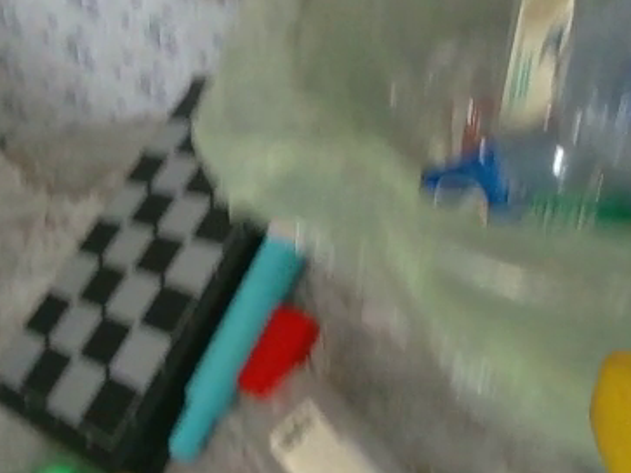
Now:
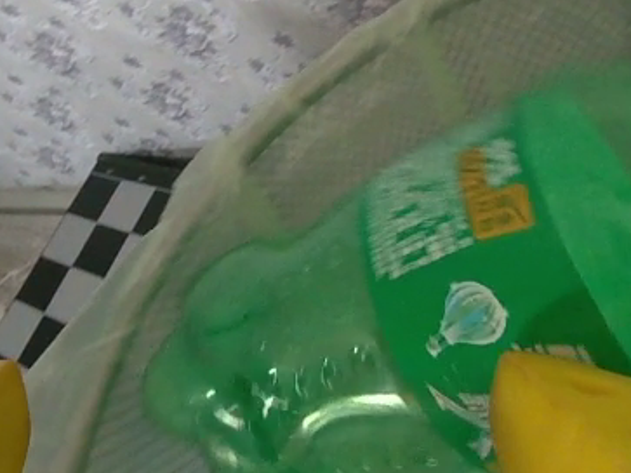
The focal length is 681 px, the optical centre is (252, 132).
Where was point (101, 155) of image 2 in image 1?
[194, 80]
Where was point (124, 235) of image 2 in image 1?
hidden
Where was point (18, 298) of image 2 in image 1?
[125, 180]
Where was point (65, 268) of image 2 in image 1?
[166, 156]
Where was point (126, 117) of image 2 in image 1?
[222, 36]
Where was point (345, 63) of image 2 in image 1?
out of view
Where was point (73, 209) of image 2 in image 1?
[171, 116]
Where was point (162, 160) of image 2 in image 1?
hidden
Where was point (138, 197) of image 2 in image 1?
hidden
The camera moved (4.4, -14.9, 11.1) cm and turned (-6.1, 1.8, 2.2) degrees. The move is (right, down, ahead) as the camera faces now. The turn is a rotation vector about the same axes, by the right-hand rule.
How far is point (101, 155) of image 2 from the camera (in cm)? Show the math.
Match in image 1: (194, 80)
Lens distortion: small
With the camera's turn undone = (194, 80) rotated by (6.1, -1.8, -2.2) degrees = (168, 9)
Parallax in y = 9 - 155 = -146 px
Pixels from centre = 9 - 132 = -123 px
Depth = (focal length * move down - pixels from centre * move ahead) / parallax = (681 * (-14.9) - (-123) * 11.1) / (-146) = (-10146.9 - (-1365.3)) / (-146) = -8781.6 / (-146) = 60.1 cm
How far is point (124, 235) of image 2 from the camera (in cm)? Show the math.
Match in image 1: hidden, so can't triangulate
Depth ~ 52.0 cm
